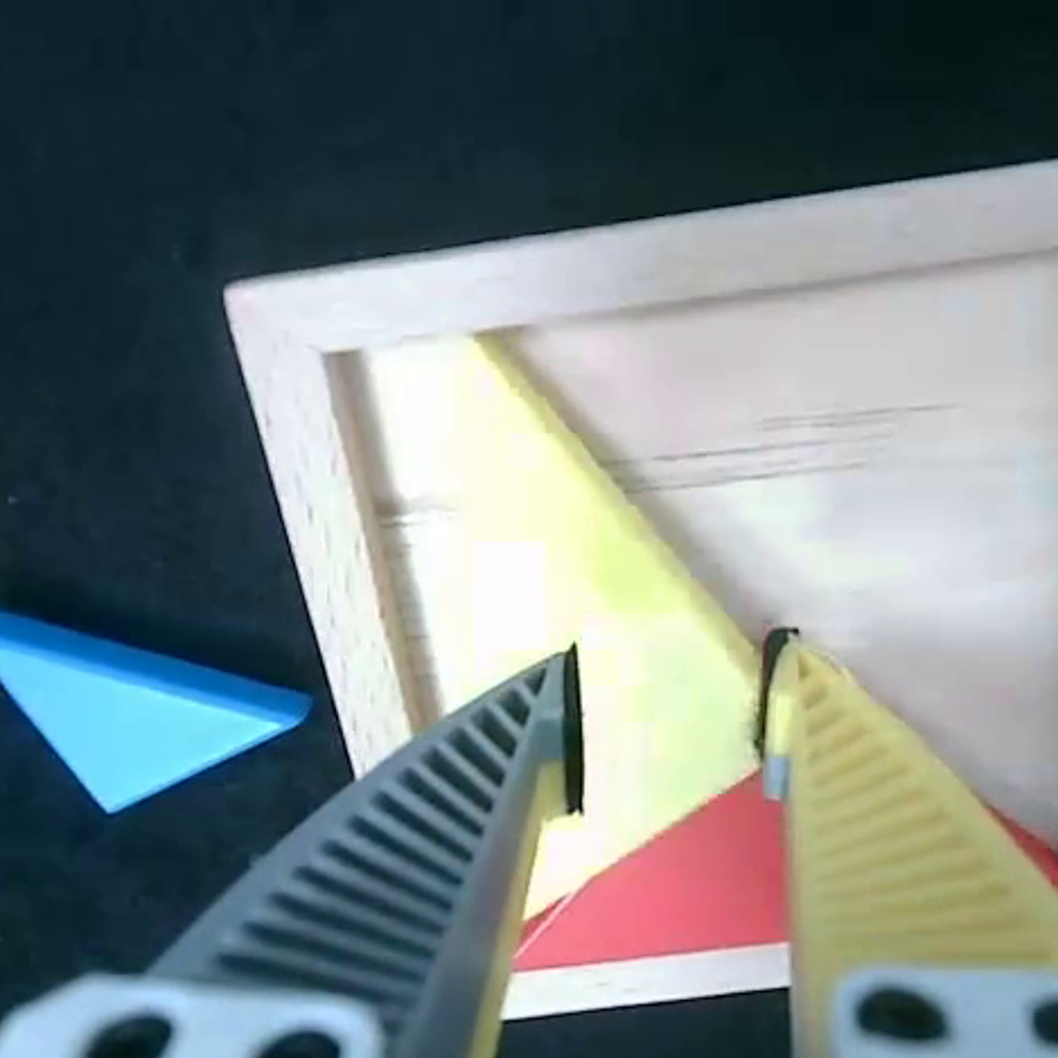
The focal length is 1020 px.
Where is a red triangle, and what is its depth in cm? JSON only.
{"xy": [677, 867], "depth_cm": 15.7}
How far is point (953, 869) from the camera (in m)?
0.091
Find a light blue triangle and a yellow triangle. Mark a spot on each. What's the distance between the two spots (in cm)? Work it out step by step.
Light blue triangle: at (125, 707), depth ≈ 14.7 cm
Yellow triangle: at (499, 567), depth ≈ 14.2 cm
Gap in the image plane ≈ 5.7 cm
Depth gap = 14.7 - 14.2 = 0.5 cm
Total distance = sqrt(gap in the image plane^2 + depth gap^2) = sqrt(5.7^2 + 0.5^2) = 5.7 cm
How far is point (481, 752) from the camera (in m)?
0.107
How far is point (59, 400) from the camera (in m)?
0.136
